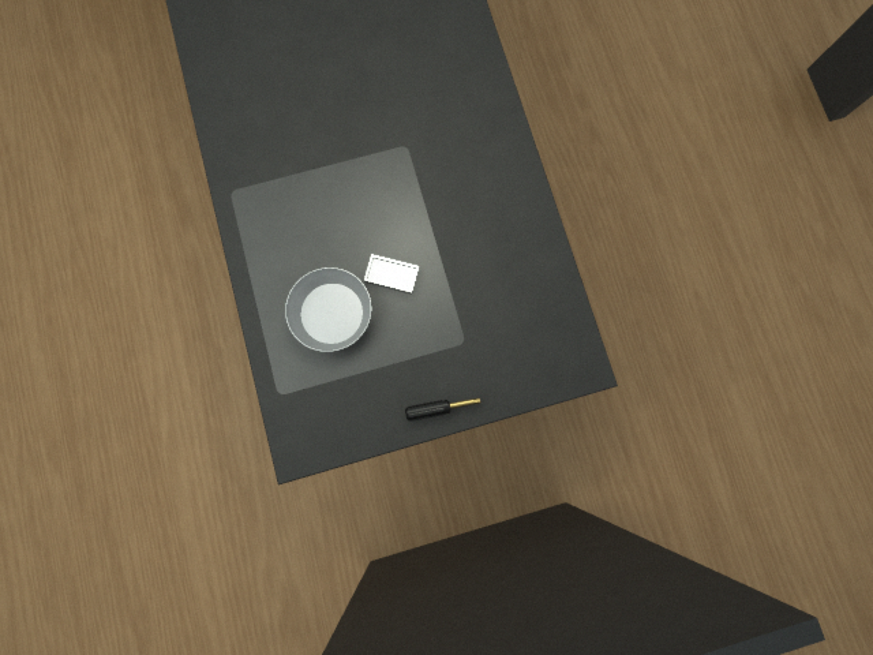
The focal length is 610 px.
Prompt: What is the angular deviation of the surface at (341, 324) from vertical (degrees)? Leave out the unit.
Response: 90

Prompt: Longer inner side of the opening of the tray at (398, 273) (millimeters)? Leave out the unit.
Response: 68

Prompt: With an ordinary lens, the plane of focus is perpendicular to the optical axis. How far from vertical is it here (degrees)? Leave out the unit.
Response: 79

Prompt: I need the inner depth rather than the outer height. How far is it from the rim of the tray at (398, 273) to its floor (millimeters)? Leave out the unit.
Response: 8

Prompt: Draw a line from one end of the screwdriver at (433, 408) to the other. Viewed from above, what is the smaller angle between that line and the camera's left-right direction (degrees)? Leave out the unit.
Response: 11

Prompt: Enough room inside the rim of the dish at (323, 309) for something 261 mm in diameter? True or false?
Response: false

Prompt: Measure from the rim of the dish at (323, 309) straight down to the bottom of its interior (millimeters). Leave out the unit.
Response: 30

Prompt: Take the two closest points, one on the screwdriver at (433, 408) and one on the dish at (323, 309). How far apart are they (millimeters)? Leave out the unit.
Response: 121

